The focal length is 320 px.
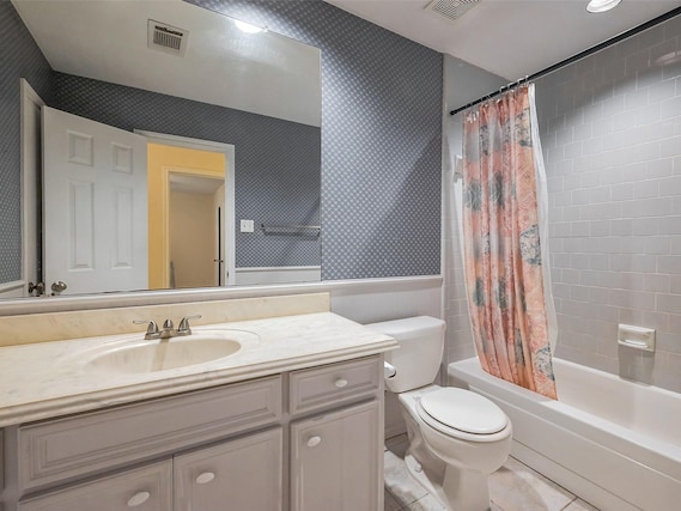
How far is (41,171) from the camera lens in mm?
1184

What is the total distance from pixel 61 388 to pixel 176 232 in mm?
709

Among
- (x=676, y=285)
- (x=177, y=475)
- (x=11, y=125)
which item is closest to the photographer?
(x=177, y=475)

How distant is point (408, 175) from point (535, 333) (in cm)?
113

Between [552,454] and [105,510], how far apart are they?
1836 mm

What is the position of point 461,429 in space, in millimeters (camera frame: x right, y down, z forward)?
(495, 706, 1297)

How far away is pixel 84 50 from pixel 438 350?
6.70 ft

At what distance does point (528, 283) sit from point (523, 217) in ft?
1.13

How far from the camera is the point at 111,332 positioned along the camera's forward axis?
1.26m

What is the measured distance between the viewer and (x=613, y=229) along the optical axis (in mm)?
1937

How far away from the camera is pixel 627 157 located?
1.87 m

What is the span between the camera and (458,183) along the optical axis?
2118 millimetres

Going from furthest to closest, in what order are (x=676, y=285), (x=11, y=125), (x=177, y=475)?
(x=676, y=285), (x=11, y=125), (x=177, y=475)

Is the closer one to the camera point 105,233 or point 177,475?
point 177,475

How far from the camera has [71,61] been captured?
1223 mm

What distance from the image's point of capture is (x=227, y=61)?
4.92 feet

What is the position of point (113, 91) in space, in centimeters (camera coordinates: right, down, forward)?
(-86, -63, 128)

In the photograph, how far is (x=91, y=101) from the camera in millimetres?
1241

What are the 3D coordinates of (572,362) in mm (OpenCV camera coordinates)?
(1599, 732, 2151)

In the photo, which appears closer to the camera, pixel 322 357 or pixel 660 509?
pixel 322 357

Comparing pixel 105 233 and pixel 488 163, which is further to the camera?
pixel 488 163

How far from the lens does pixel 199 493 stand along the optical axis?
89cm

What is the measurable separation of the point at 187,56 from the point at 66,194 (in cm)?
75
